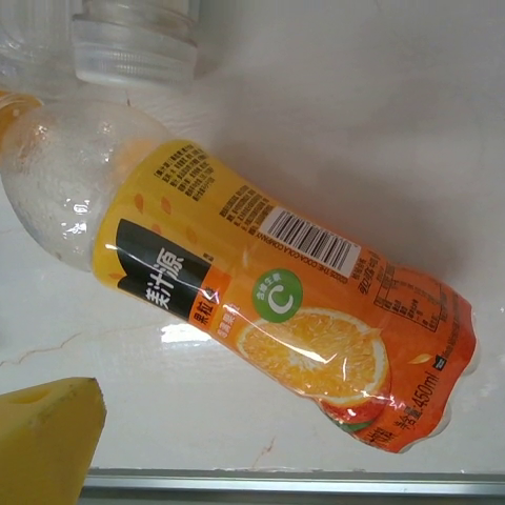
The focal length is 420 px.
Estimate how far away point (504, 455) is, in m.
0.191
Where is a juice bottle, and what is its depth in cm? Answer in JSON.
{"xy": [271, 305], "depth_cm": 12.9}
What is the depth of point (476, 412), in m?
0.188
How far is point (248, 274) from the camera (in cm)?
13.0
